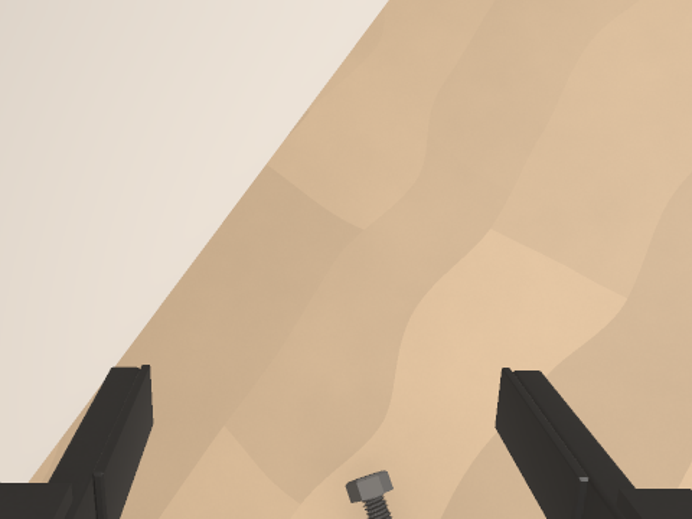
On the wrist cam picture, the bolt is away from where the fingers aim, vertically, by 5.6 cm down.
Along the tool axis, the bolt sits beyond the tool tip by 3.9 cm.
The point at <323, 228> lies ahead of the gripper tips, along the gripper axis, by 10.2 cm.
My fingers reach the point at <166, 179> once I move 5.5 cm left, 2.8 cm up and 11.9 cm forward.
Lining my fingers up with the bolt takes a sideways move of 1.8 cm right.
